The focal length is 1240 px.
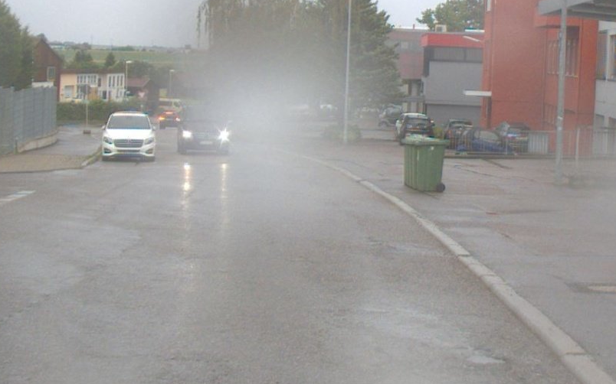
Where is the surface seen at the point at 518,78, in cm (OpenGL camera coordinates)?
(1199, 618, -6964)

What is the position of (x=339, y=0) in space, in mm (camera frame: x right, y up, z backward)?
(1728, 9904, -66854)

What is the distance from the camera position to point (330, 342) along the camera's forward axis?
8792 mm

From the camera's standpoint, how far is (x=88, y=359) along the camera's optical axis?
26.8ft

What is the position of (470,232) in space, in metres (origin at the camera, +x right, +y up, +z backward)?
(2.18, -0.52, -16.52)

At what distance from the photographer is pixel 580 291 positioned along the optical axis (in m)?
10.9

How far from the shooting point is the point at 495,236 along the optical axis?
16100 mm

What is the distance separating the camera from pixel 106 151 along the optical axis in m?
42.3

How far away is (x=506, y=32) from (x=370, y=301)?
60.4m

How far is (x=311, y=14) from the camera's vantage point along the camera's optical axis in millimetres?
66507

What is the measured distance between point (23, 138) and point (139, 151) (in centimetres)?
507

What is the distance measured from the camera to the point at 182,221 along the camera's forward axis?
737 inches

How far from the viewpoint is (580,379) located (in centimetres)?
748

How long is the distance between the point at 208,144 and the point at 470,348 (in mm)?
40517

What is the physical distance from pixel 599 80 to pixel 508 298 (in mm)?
47490

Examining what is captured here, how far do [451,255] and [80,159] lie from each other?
28.4 metres

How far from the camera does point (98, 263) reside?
13.4 meters
